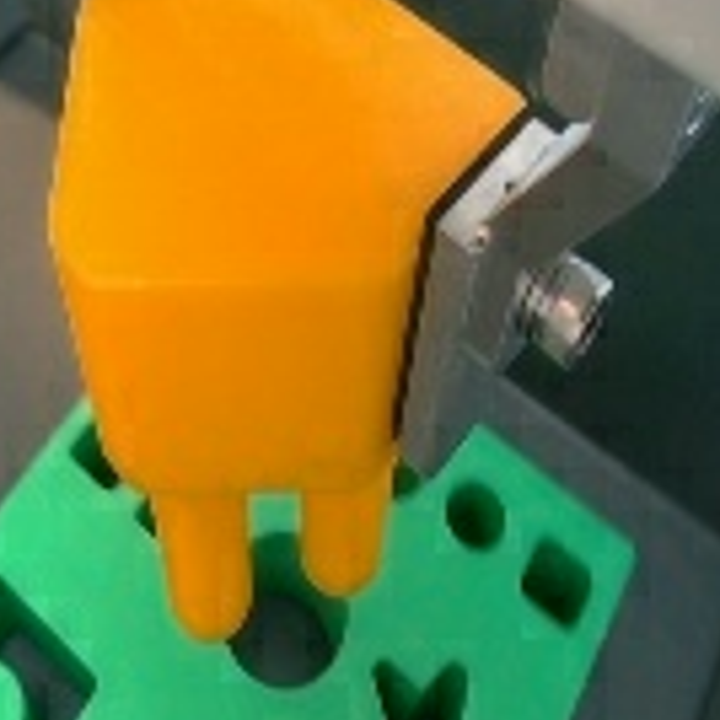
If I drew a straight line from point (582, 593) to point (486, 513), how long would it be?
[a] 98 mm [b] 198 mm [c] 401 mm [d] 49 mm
[d] 49 mm
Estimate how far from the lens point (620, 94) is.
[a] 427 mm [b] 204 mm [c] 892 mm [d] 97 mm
[d] 97 mm
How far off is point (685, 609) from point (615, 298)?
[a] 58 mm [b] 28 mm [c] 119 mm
[c] 119 mm
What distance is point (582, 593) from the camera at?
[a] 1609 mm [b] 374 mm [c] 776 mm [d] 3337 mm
[b] 374 mm
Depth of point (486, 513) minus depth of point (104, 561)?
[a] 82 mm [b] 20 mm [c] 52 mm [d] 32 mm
[c] 52 mm
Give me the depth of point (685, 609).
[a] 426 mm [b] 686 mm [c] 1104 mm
[a] 426 mm
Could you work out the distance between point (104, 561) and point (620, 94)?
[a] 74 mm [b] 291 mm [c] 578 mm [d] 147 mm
[b] 291 mm
